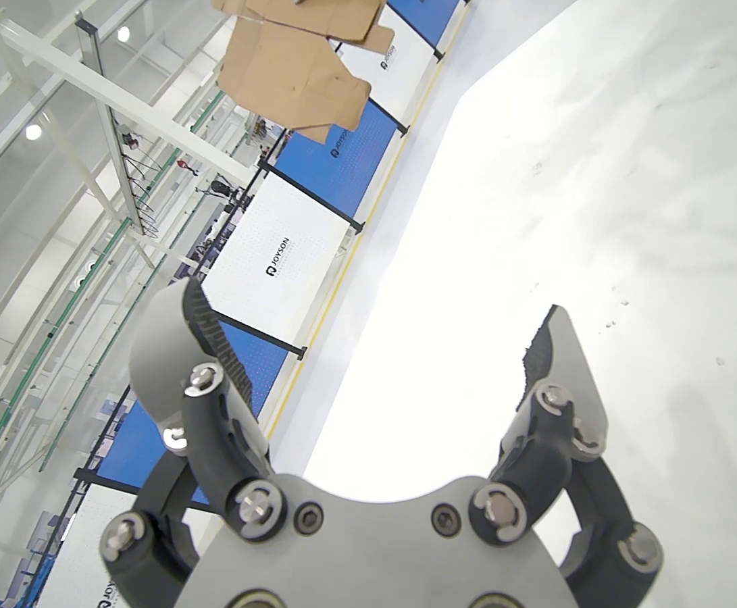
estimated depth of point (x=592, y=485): 0.07 meters
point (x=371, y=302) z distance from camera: 2.34 meters
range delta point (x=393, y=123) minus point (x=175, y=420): 3.57 meters
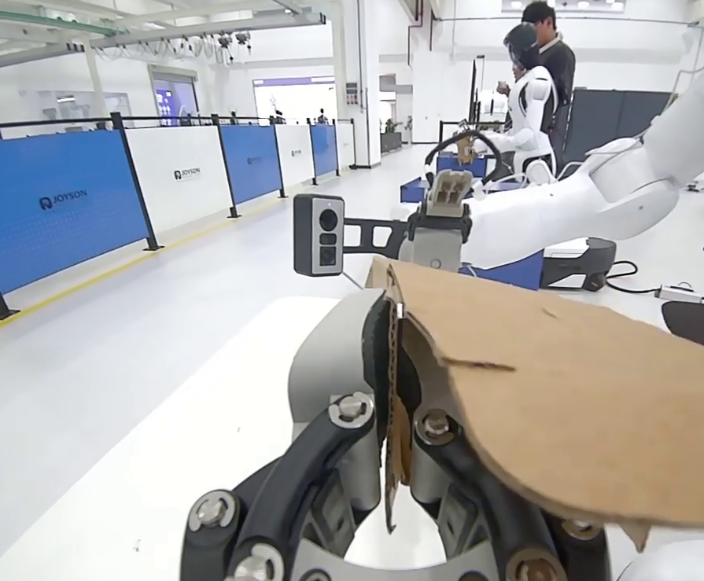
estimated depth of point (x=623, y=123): 4.43 meters
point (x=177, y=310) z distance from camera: 2.52 meters
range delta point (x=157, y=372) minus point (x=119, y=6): -3.82 meters
